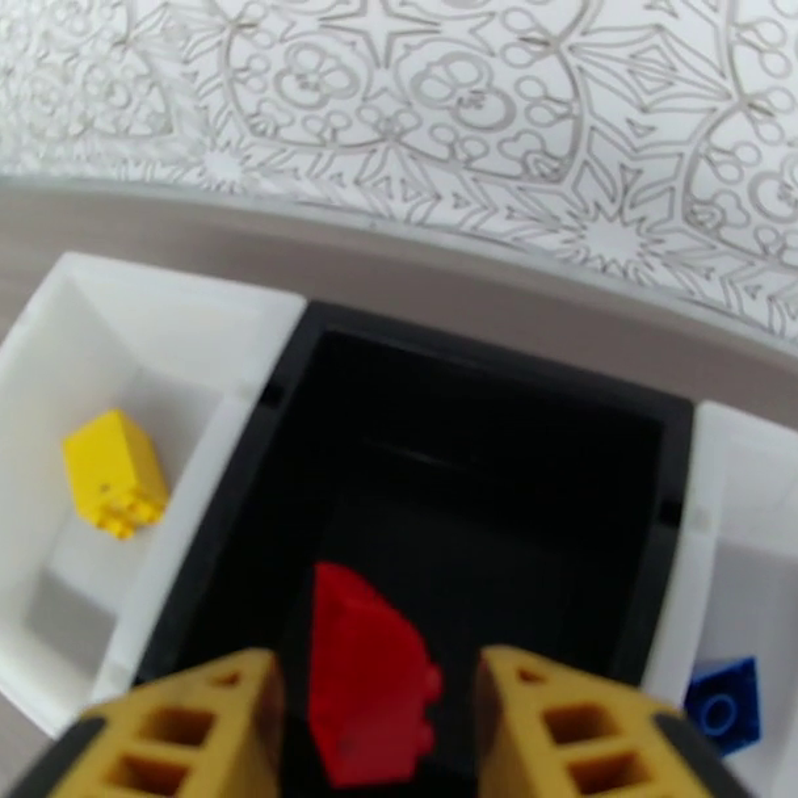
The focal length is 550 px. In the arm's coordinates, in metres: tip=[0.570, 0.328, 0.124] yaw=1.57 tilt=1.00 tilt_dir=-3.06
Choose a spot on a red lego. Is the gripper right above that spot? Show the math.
Red lego: at (379, 752)
Going straight down, the gripper lands at: (408, 678)
Error right in the picture ≈ -0.006 m
Error up in the picture ≈ -0.018 m
Picture right, in the arm's axes = (cos(yaw), sin(yaw)) = (cos(1.57), sin(1.57)) = (0.001, 1.000)
Picture up, in the arm's axes = (-sin(yaw), cos(yaw)) = (-1.000, 0.001)
Move = error right × picture right + error up × picture up = -0.006 × (0.001, 1.000) + (-0.018) × (-1.000, 0.001) = (0.018, -0.006) m
Target = tip + move = (0.570, 0.328) + (0.018, -0.006) = (0.588, 0.322) m
Length of the move = √(0.018² + (-0.006)²) = 0.019 m
Lined up (within 0.02 m)? 0.019 < 0.02, so yes
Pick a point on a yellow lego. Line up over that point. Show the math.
Yellow lego: at (120, 494)
Going straight down, the gripper lands at: (408, 678)
Error right in the picture ≈ -0.113 m
Error up in the picture ≈ 0.064 m
Picture right, in the arm's axes = (cos(yaw), sin(yaw)) = (cos(1.57), sin(1.57)) = (0.001, 1.000)
Picture up, in the arm's axes = (-sin(yaw), cos(yaw)) = (-1.000, 0.001)
Move = error right × picture right + error up × picture up = -0.113 × (0.001, 1.000) + 0.064 × (-1.000, 0.001) = (-0.064, -0.113) m
Target = tip + move = (0.570, 0.328) + (-0.064, -0.113) = (0.506, 0.215) m
Length of the move = √((-0.064)² + (-0.113)²) = 0.130 m
Already lined up (within 0.02 m)? 0.130 ≥ 0.02, so no
